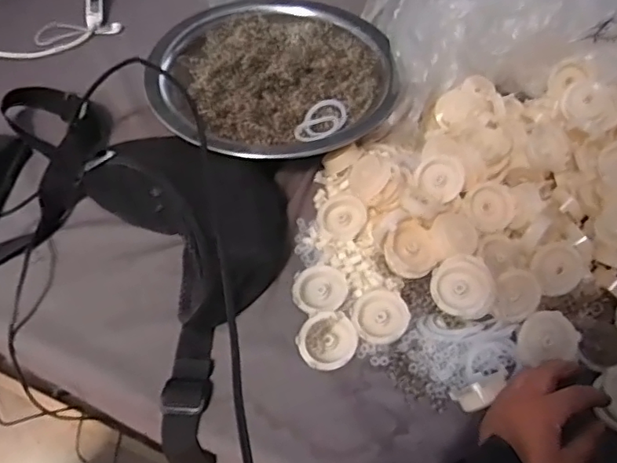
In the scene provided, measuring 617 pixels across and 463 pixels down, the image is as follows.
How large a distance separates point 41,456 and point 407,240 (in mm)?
939

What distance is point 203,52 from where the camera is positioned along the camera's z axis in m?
0.74

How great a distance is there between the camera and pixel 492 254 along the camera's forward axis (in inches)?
22.76

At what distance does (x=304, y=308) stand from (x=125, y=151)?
24.6 cm

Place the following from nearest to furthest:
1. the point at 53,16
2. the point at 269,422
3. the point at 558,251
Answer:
1. the point at 269,422
2. the point at 558,251
3. the point at 53,16

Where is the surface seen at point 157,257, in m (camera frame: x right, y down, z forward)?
(-0.150, 0.027, 0.587)

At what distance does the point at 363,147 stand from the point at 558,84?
0.25m

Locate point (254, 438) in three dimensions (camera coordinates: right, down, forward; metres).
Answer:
(-0.044, 0.177, 0.489)

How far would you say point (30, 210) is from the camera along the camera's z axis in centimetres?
63.1

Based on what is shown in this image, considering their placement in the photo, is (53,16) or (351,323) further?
(53,16)

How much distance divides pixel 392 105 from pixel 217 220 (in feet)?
0.82

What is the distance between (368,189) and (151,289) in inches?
9.63

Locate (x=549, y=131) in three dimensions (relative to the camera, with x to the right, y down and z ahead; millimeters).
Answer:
(272, -113, 608)

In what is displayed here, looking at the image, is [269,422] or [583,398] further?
[269,422]

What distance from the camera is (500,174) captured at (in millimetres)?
611

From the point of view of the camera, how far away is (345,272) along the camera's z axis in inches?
22.95

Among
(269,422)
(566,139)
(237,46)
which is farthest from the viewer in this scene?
(237,46)

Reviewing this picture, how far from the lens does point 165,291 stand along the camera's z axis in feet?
1.89

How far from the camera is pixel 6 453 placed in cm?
112.0

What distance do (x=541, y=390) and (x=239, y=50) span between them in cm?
54.8

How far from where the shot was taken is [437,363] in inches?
20.57

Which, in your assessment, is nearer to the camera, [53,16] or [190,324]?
[190,324]

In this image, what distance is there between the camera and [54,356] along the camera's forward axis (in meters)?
0.56
